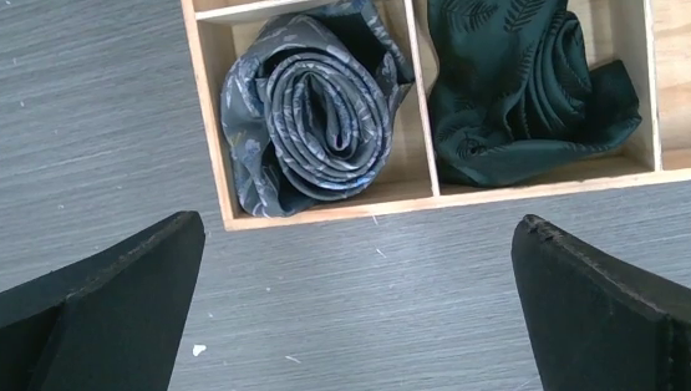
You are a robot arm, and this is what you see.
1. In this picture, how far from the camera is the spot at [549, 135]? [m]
0.251 m or so.
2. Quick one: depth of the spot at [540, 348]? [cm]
That's 12.8 cm.
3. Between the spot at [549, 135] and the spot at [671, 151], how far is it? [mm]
I'd say 94 mm.
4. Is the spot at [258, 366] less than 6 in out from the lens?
no
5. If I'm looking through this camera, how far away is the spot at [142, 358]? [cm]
Its depth is about 11.5 cm.
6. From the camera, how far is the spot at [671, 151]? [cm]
Its depth is about 29.1 cm.
